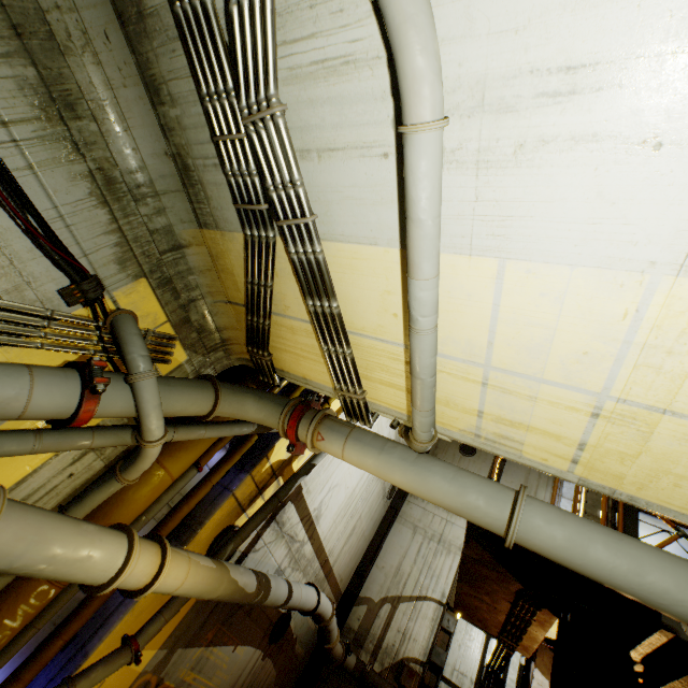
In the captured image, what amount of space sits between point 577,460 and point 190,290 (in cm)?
491

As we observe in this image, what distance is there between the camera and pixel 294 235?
3.28 meters

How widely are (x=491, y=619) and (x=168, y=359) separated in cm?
1010

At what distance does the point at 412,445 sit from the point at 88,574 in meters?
3.48

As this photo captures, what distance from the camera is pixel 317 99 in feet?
8.41

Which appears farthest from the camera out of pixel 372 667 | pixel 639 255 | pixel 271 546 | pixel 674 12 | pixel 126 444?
pixel 372 667

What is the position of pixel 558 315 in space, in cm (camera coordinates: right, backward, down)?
(157, -252, -21)

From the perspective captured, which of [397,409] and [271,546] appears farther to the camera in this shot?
[271,546]

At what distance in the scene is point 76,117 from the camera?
3.36m

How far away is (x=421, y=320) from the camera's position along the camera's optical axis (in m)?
2.88

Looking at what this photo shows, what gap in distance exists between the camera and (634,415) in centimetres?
265

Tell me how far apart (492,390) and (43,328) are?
453 centimetres

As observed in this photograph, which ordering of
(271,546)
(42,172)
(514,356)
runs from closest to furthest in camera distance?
(514,356) → (42,172) → (271,546)

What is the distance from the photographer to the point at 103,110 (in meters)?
3.50

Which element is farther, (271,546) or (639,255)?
(271,546)

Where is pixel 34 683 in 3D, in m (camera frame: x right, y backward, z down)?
(-4.17, -4.64, 4.58)

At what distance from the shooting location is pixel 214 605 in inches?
269

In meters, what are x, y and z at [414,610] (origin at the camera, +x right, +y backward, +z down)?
(2.55, -12.47, 9.64)

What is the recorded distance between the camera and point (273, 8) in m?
2.27

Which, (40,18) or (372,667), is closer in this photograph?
(40,18)

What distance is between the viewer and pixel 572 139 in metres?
1.93

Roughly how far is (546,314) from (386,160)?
1.65 m

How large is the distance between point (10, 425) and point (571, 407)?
5.33 metres
